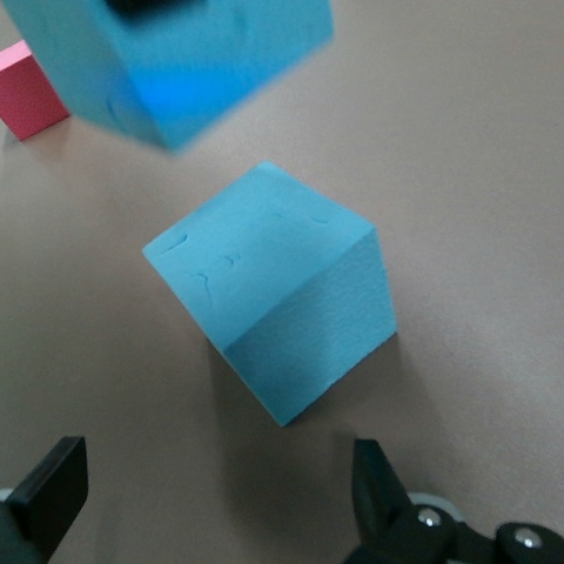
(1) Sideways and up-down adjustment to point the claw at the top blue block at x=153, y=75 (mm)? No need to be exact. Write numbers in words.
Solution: eleven millimetres to the left, one hundred ten millimetres up
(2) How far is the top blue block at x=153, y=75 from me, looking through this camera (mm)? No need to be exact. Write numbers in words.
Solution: ninety-three millimetres
